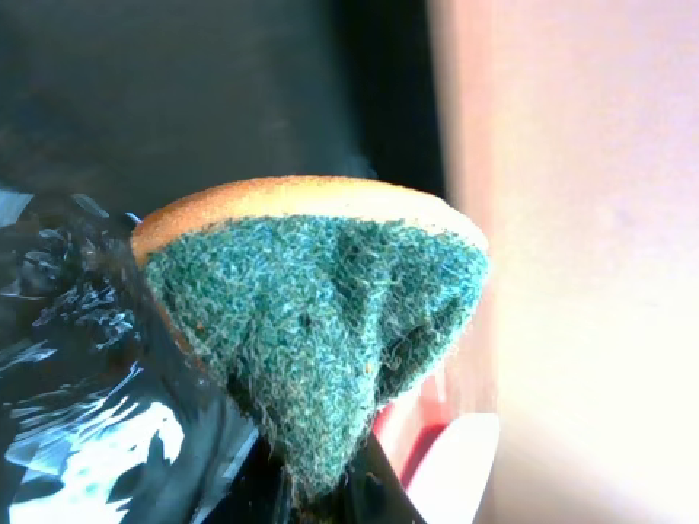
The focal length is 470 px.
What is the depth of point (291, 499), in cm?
6.2
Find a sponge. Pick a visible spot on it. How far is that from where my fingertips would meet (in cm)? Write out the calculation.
Where the fingertips would meet: pixel (314, 430), depth ≈ 9.5 cm
Sponge: pixel (316, 303), depth ≈ 7.3 cm
Ahead = object depth - fingertip depth = 7.3 - 9.5 = -2.2 cm
Right of the fingertips ≈ 0.1 cm
Down from the fingertips ≈ -2.8 cm
Total distance = sqrt(ahead^2 + right^2 + down^2) = sqrt((-2.2)^2 + 0.1^2 + (-2.8)^2) = 3.6 cm
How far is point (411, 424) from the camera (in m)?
0.349
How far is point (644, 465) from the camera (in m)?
0.664
